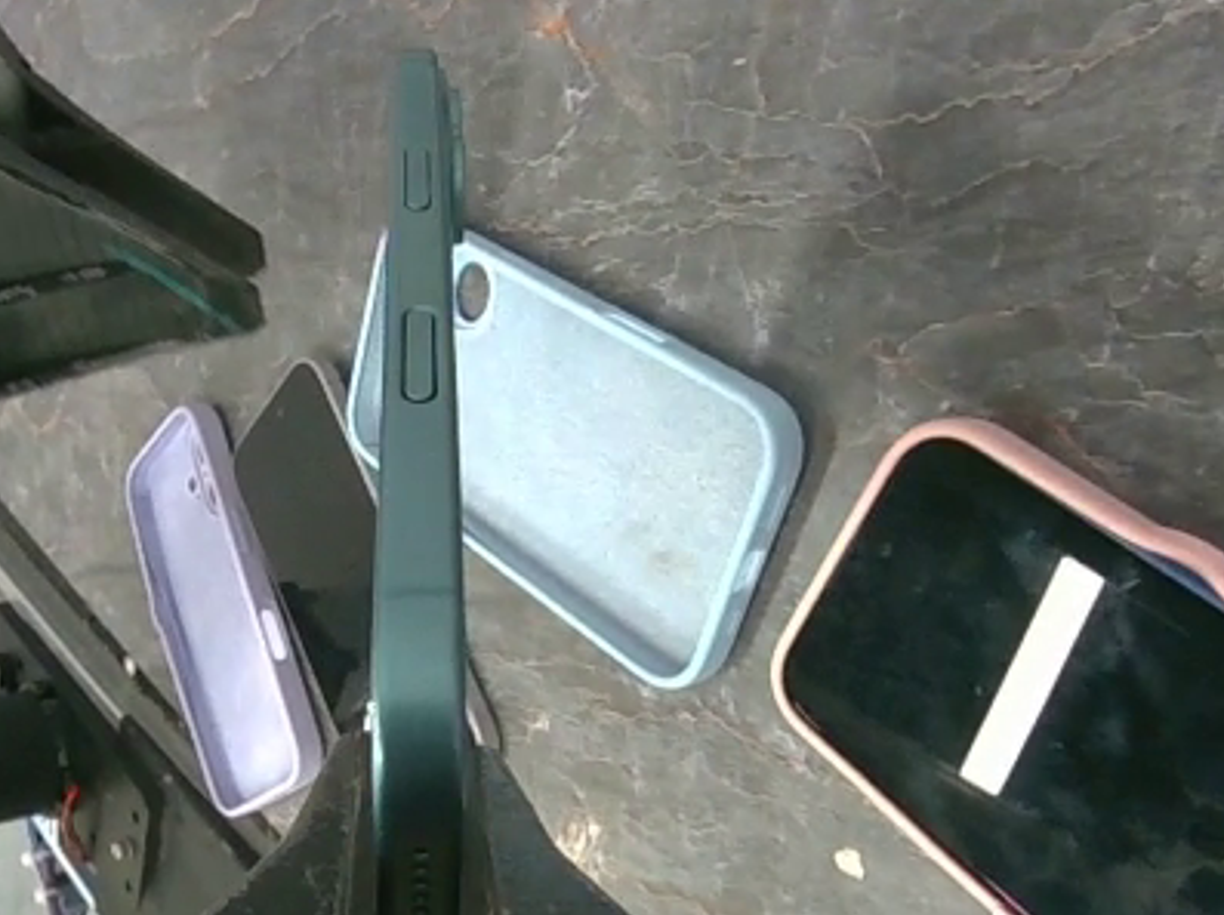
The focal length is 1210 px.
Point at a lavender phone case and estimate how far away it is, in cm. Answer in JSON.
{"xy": [214, 602], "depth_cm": 46.9}
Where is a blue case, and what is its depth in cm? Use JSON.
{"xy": [630, 469], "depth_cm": 29.9}
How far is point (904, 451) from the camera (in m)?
0.232
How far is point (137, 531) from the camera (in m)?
0.498
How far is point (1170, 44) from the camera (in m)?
0.198
